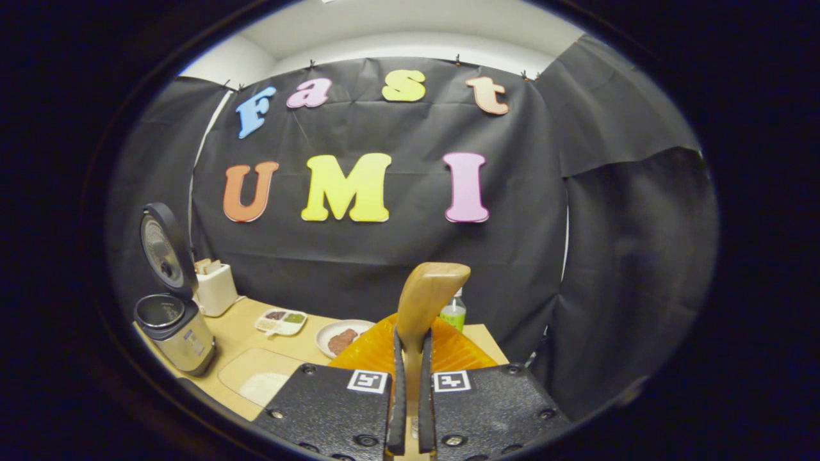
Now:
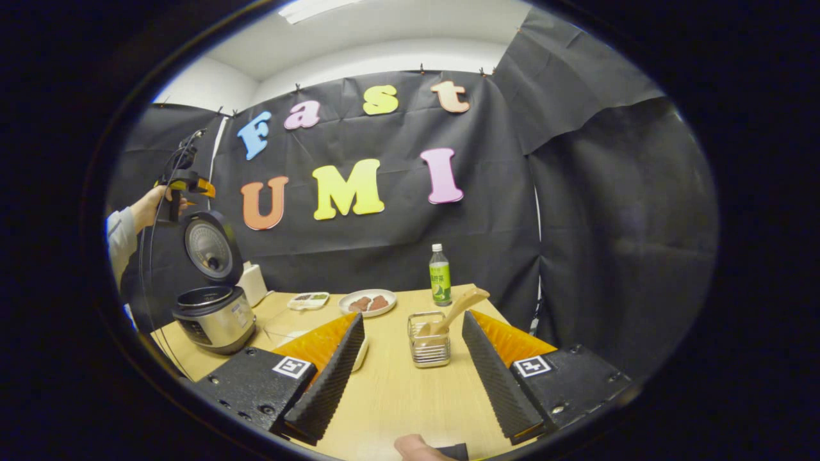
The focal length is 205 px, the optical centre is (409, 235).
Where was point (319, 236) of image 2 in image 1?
[305, 240]
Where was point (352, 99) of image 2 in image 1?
[370, 81]
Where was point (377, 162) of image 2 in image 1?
[387, 159]
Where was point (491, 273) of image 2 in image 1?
[502, 310]
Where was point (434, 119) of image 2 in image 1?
[465, 117]
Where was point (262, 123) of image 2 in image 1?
[264, 99]
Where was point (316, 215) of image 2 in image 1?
[304, 214]
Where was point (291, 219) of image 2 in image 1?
[274, 214]
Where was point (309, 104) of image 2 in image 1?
[319, 82]
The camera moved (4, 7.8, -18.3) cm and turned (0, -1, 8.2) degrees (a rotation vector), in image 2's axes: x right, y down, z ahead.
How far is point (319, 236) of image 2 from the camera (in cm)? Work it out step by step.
In image 1: (305, 240)
Lens distortion: too large to triangulate
Estimated depth ≈ 90.7 cm
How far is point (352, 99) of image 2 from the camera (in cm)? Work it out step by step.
In image 1: (370, 81)
Lens distortion: too large to triangulate
Estimated depth ≈ 85.7 cm
